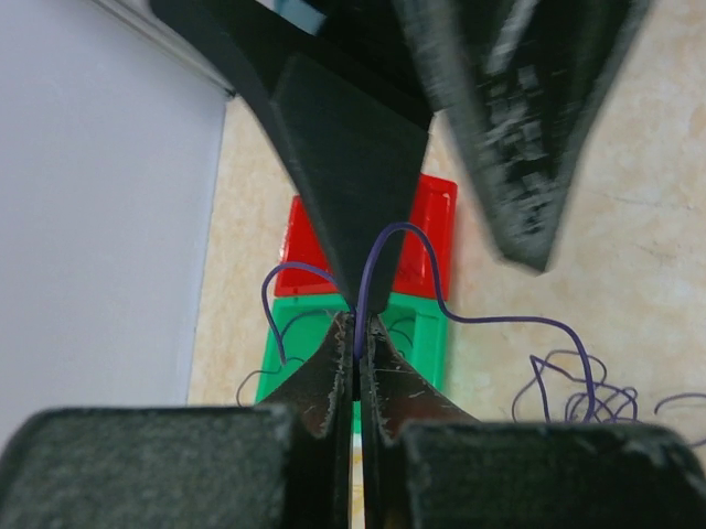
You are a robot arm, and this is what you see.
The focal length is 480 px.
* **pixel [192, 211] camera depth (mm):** 818
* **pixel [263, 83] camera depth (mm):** 137
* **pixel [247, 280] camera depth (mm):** 683
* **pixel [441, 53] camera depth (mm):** 82
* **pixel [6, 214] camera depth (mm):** 597
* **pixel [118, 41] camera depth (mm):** 783
